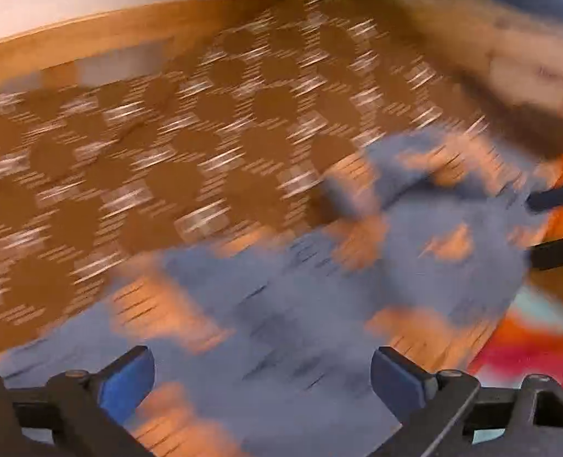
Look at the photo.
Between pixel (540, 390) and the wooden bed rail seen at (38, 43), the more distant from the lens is the wooden bed rail seen at (38, 43).
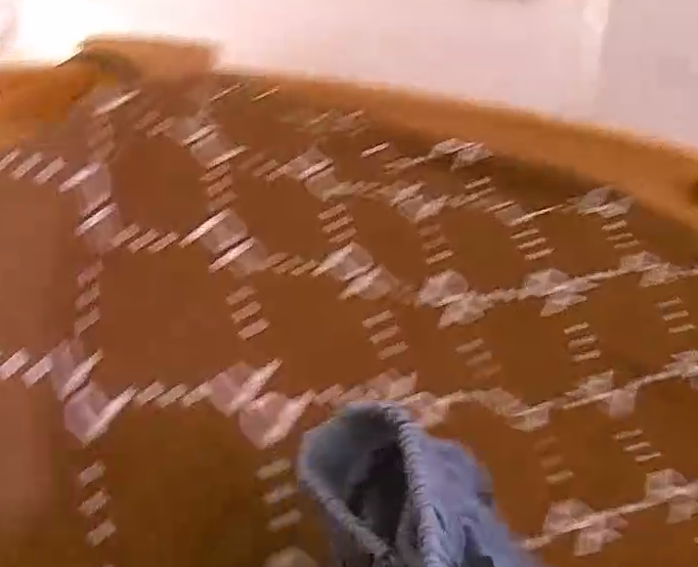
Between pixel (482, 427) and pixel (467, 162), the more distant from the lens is pixel (467, 162).
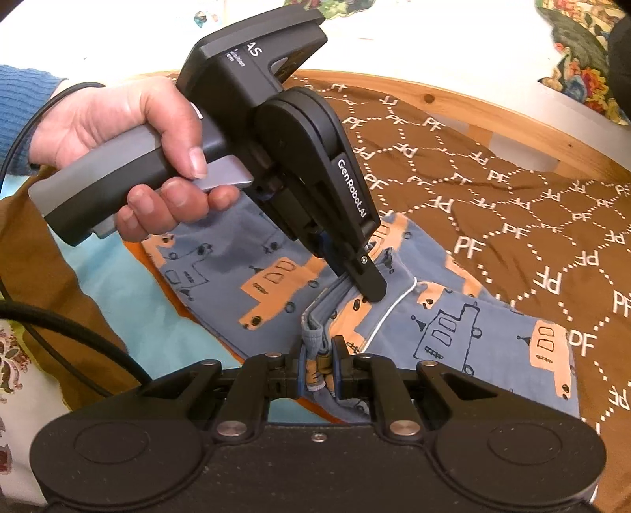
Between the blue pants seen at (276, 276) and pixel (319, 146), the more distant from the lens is the blue pants seen at (276, 276).
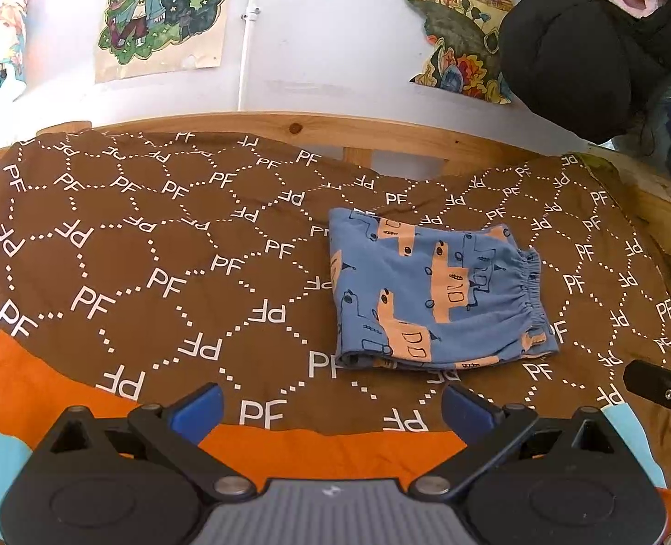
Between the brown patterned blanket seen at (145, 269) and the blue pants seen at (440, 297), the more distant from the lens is the blue pants.
